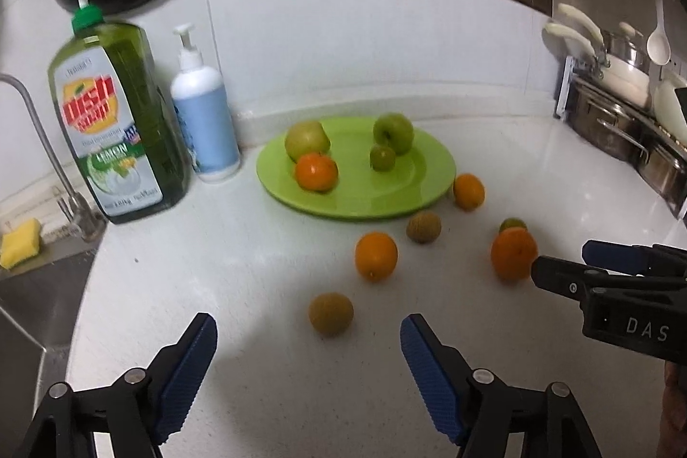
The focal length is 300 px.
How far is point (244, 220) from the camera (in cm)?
27.8
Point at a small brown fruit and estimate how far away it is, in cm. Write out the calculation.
Location: (331, 313)
Endpoints: (321, 293), (342, 334)
Apparent size = sqrt((342 - 321)**2 + (334 - 293)**2) = 46 px
Actual size ~ 2.9 cm
Distance = focal length * actual size / apparent size = 300 * 2.9 / 46 = 18.9 cm
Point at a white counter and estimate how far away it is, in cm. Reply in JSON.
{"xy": [263, 417], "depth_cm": 14.7}
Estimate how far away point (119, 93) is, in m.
0.20
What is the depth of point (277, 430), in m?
0.14
